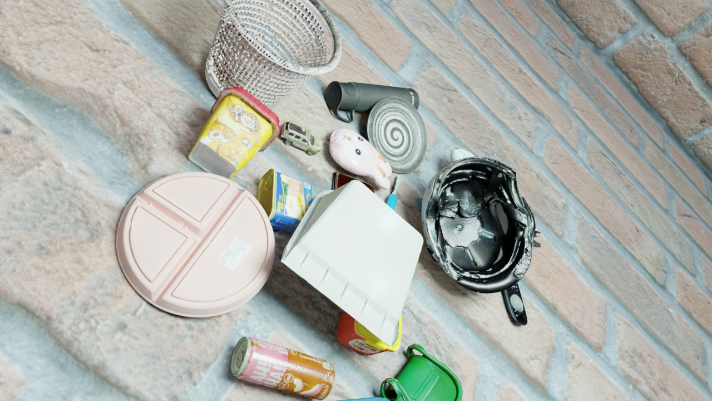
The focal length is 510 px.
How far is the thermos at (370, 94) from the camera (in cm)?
118.1
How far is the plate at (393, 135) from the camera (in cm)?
116.7
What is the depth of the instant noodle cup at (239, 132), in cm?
85.4
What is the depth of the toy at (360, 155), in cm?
106.1
